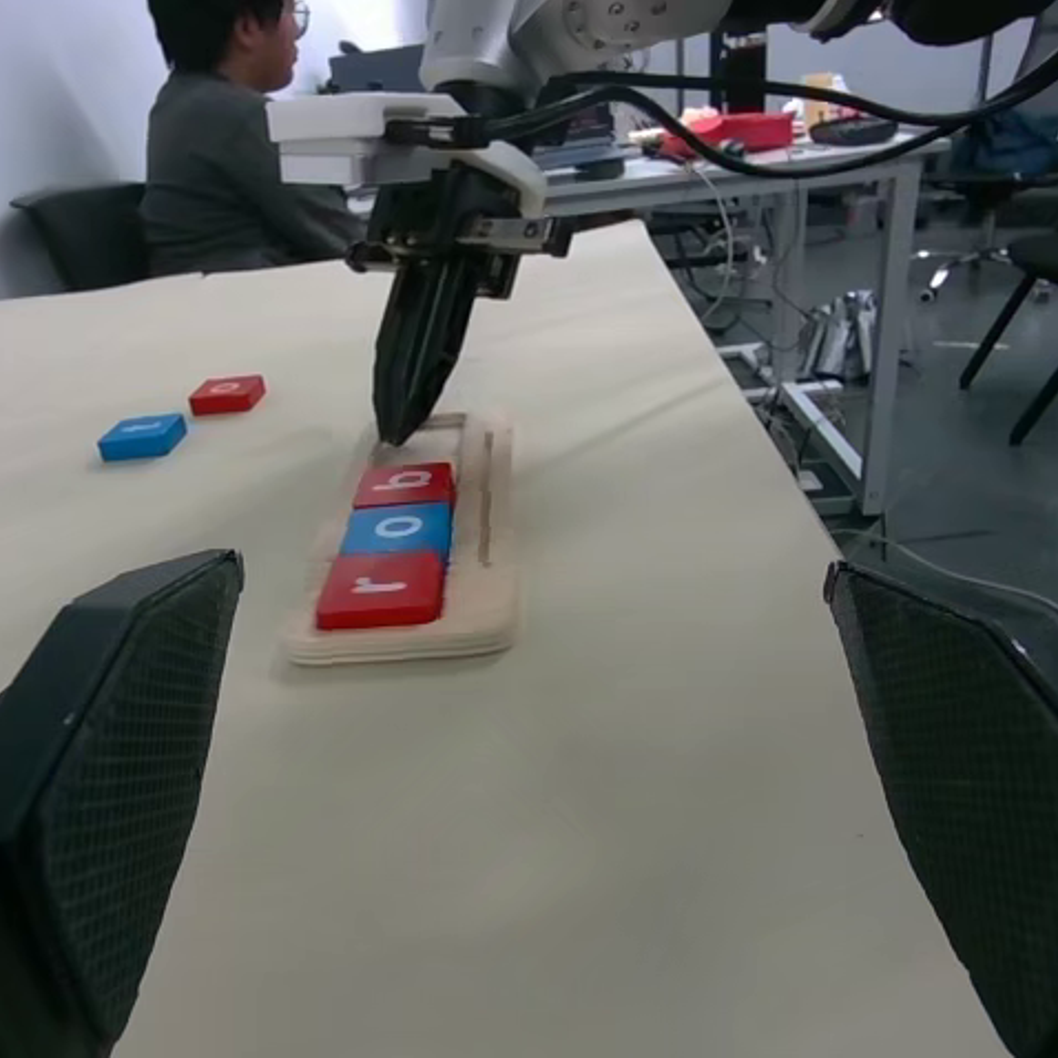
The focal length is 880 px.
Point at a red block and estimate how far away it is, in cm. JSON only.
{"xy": [229, 397], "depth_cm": 42.7}
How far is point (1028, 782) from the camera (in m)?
0.066
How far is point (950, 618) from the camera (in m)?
0.077
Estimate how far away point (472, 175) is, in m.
0.308
